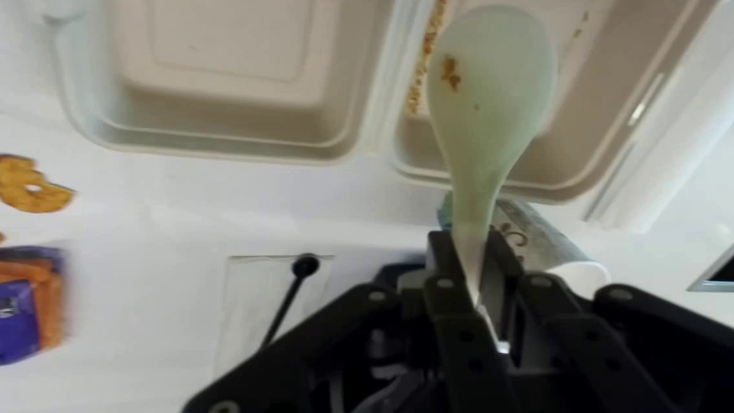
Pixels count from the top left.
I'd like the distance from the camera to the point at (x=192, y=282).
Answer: about 14.0 in
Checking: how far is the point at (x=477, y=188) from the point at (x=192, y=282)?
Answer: about 10.4 in
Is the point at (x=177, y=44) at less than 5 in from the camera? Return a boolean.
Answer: false
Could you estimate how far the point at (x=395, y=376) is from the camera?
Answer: about 4.9 in
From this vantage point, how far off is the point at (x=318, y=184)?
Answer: about 12.8 in
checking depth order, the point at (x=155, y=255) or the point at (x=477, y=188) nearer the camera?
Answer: the point at (x=477, y=188)
